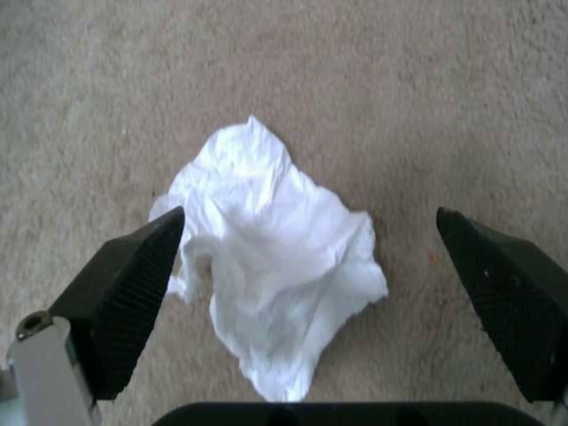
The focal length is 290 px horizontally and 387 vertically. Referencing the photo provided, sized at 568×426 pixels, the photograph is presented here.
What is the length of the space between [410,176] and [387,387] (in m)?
0.084

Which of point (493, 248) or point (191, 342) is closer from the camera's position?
point (493, 248)

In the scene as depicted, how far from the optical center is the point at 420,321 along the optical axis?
0.148 meters

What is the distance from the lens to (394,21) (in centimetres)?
15.5

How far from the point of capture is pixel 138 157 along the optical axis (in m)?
0.165

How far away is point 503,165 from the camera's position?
0.148 meters

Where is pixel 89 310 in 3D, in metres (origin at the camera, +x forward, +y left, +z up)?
(0.069, 0.048, -0.018)

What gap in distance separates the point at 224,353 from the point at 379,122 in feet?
0.414

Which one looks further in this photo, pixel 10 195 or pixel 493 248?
pixel 10 195

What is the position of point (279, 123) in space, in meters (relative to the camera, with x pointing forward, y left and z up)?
(0.158, 0.003, 0.037)

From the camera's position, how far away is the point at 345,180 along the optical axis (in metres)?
0.154

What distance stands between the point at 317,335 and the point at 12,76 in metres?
0.215

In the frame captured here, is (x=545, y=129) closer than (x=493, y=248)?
No

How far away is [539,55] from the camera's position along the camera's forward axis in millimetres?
148

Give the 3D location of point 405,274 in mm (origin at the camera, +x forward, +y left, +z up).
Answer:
(150, -63, -24)

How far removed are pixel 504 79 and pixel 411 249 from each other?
3.27 inches

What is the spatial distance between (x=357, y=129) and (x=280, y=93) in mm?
45

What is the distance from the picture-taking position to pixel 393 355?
0.149 metres

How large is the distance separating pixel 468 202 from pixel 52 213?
0.235 meters

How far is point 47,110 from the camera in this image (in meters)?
0.171

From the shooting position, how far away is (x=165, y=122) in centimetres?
16.4
